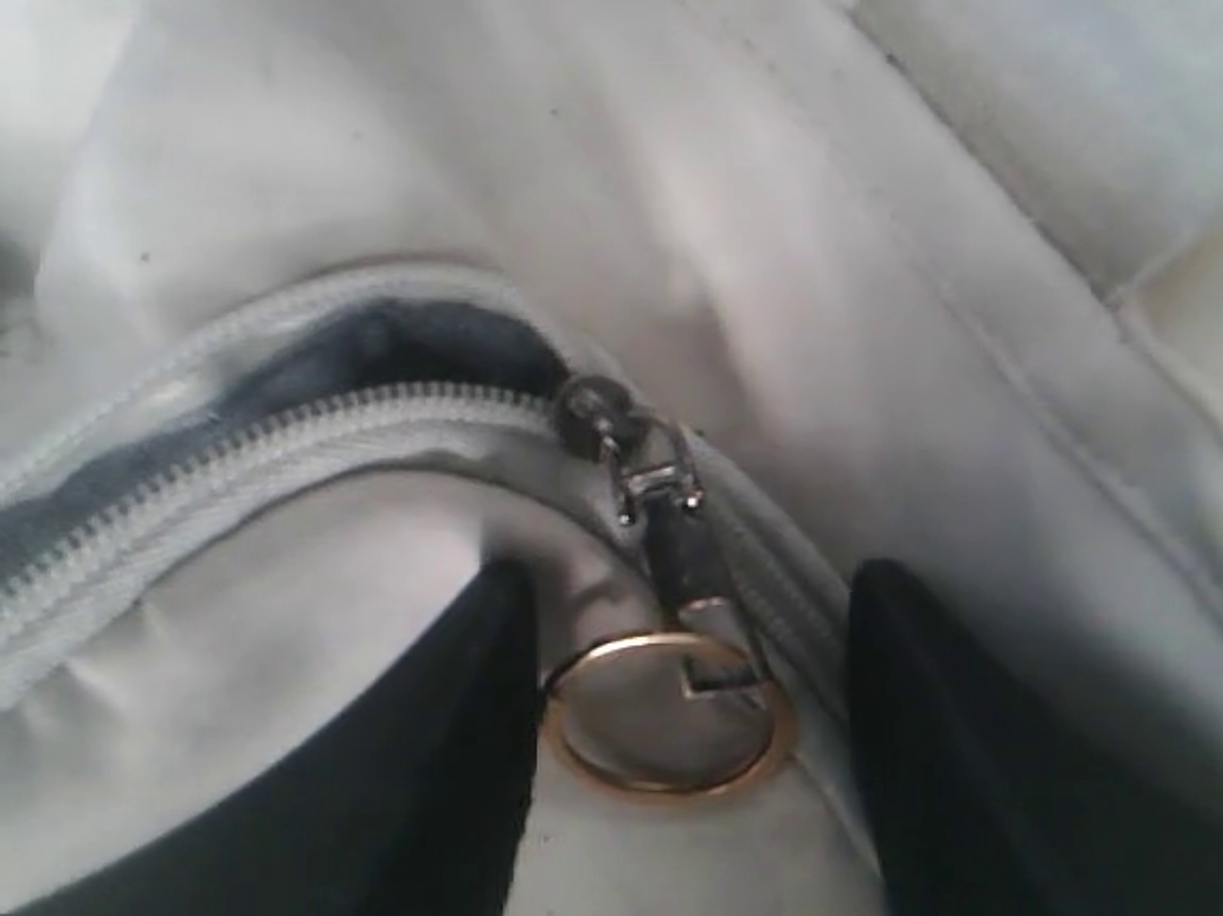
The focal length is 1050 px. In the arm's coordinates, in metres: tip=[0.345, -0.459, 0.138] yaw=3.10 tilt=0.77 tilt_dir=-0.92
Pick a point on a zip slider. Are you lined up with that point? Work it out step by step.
Zip slider: at (606, 427)
Where the gripper would land if lowered vertically: (692, 636)
Gap right in the picture ≈ -0.003 m
Gap up in the picture ≈ 0.022 m
Picture right, in the arm's axes = (cos(yaw), sin(yaw)) = (cos(3.10), sin(3.10)) = (-0.999, 0.042)
Picture up, in the arm's axes = (-sin(yaw), cos(yaw)) = (-0.042, -0.999)
Move = gap right × picture right + gap up × picture up = -0.003 × (-0.999, 0.042) + 0.022 × (-0.042, -0.999) = (0.002, -0.022) m
Goal = tip + move = (0.345, -0.459) + (0.002, -0.022) = (0.347, -0.481) m
Length of the move = √(0.002² + (-0.022)²) = 0.022 m
Lined up (within 0.02 m)? 0.022 ≥ 0.02, so no
